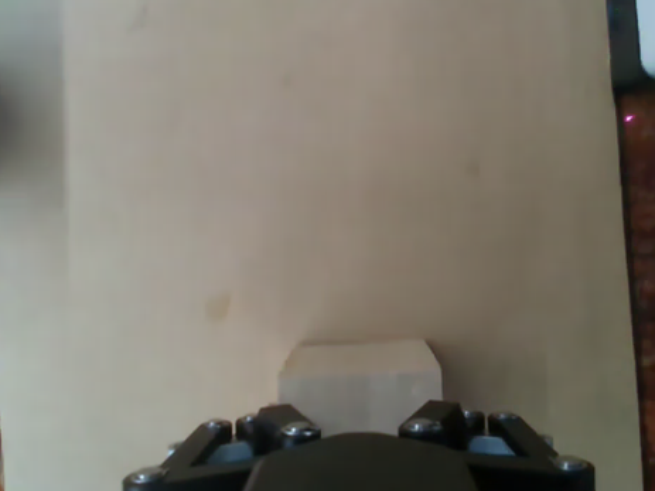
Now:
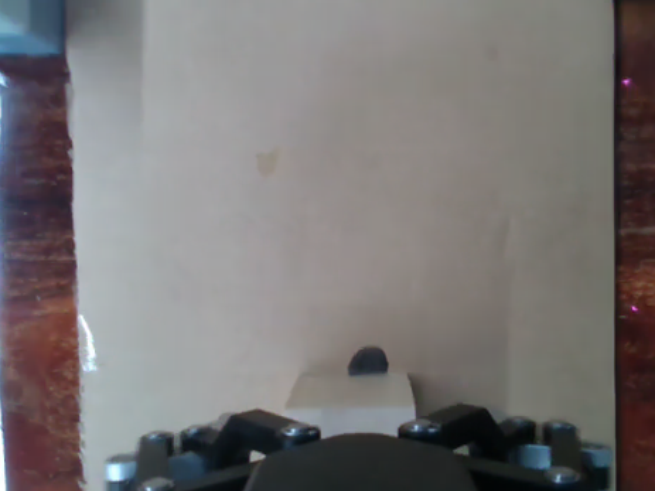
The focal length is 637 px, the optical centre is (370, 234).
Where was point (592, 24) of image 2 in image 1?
[596, 123]
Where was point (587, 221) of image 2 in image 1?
[605, 351]
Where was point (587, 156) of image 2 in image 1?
[600, 275]
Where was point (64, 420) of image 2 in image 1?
out of view
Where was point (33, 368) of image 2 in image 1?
out of view
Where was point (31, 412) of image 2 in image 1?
out of view
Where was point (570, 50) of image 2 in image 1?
[573, 153]
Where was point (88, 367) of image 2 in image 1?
out of view
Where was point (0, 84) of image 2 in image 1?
out of view
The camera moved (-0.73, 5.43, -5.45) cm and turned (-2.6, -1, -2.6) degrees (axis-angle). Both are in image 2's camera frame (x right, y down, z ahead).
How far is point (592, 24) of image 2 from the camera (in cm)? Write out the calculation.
Match in image 1: (596, 123)
Lens distortion: small
Without the rotation = (596, 123) rotated by (2.6, 1, 2.6) degrees = (616, 103)
Parallax in y = 103 − 24 = 79 px
Pixels from centre = 103 − 234 = -131 px
Depth = (focal length × move down − pixels from centre × move ahead) / parallax = (637 × 5.43 − (-131) × (-5.45)) / 79 = (3458.91 − 713.95) / 79 = 2744.96 / 79 = 34.7 cm
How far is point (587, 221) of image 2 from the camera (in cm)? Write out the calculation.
Match in image 1: (605, 351)
Lens distortion: small
Without the rotation = (605, 351) rotated by (2.6, 1, 2.6) degrees = (611, 333)
Parallax in y = 333 − 221 = 112 px
Pixels from centre = 333 − 234 = 99 px
Depth = (focal length × move down − pixels from centre × move ahead) / parallax = (637 × 5.43 − 99 × (-5.45)) / 112 = (3458.91 − (-539.55)) / 112 = 3998.46 / 112 = 35.7 cm
